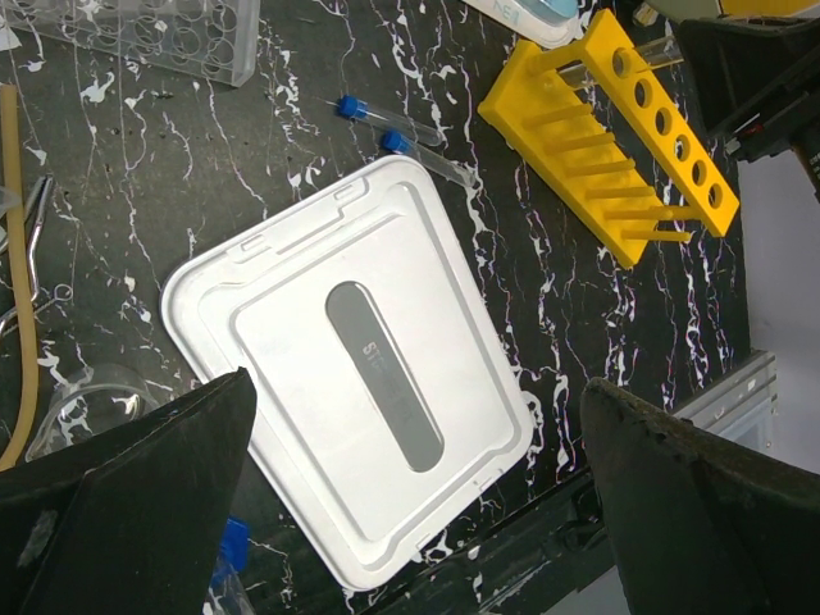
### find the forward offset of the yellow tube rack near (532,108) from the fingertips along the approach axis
Around 0.347 metres.

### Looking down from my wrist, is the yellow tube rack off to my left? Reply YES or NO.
NO.

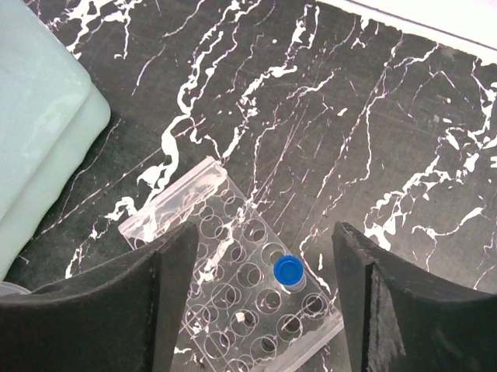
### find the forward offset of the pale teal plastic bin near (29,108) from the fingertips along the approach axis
Around 0.080 metres.

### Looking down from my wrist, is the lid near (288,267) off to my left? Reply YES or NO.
NO.

